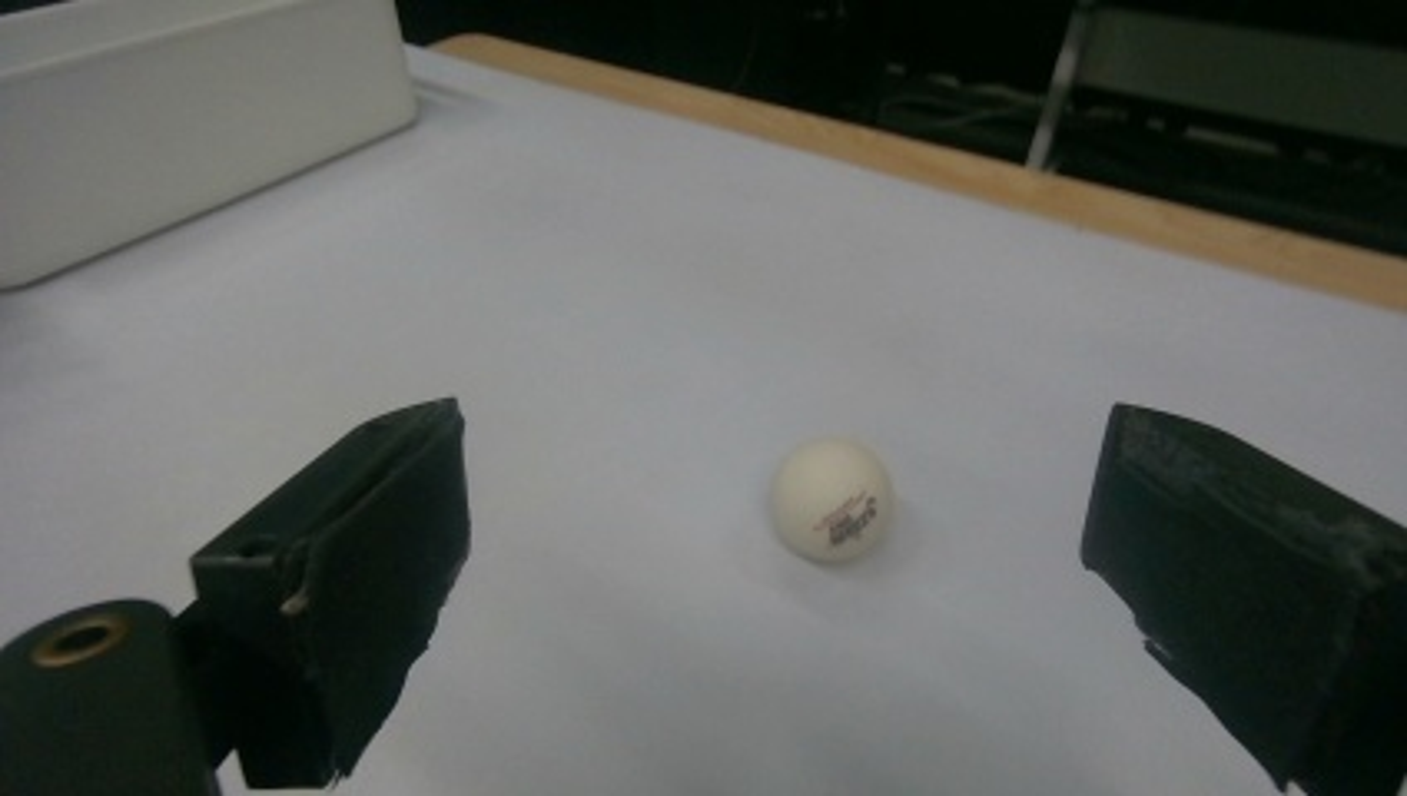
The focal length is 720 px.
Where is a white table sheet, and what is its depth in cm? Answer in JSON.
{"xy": [681, 296], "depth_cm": 35.4}
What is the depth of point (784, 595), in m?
0.235
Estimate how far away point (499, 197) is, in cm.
42.9
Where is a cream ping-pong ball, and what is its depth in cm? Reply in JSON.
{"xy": [834, 489], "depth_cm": 22.2}
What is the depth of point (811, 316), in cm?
34.1
